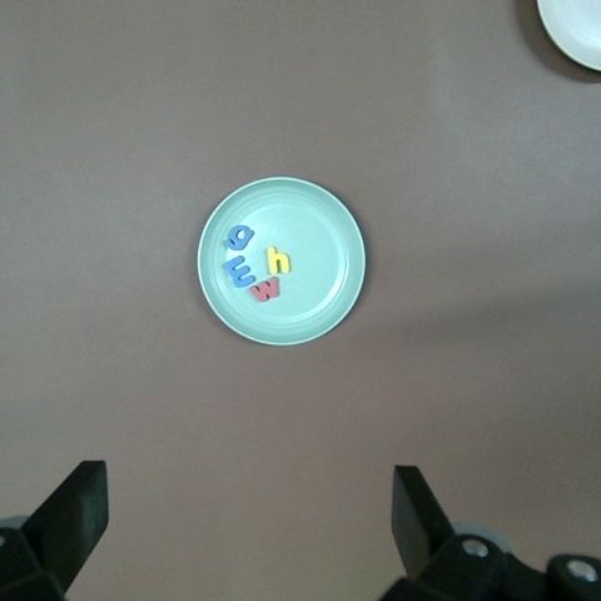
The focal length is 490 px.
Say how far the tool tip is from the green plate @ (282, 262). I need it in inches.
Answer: About 17.5 inches from the green plate.
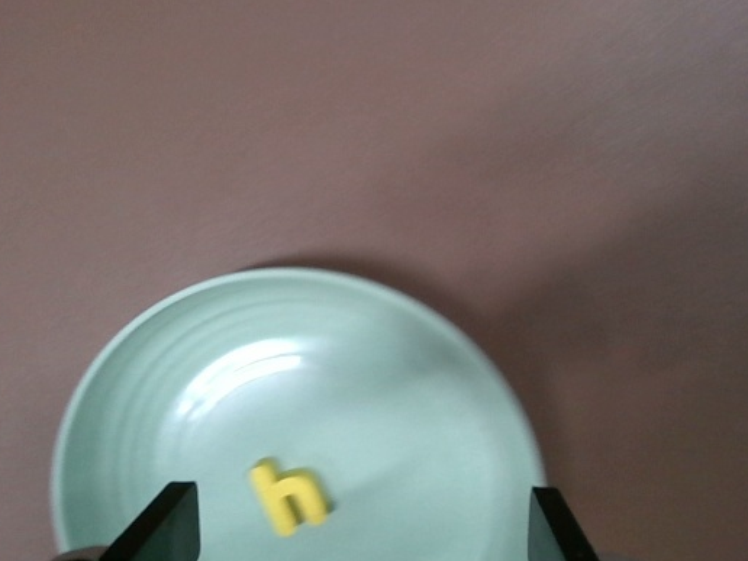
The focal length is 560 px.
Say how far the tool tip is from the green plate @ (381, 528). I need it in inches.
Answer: About 3.5 inches from the green plate.
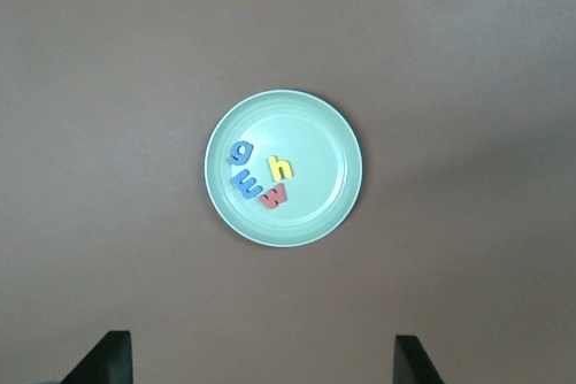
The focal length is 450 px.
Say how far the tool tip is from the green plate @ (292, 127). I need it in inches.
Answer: About 17.2 inches from the green plate.
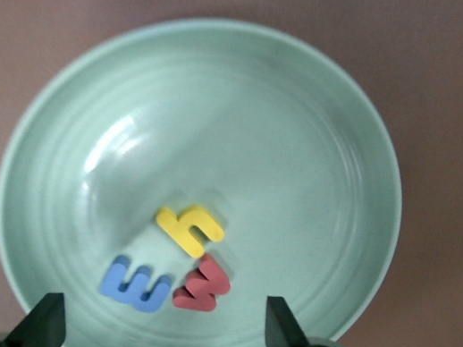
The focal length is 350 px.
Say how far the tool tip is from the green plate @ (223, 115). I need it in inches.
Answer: About 4.0 inches from the green plate.
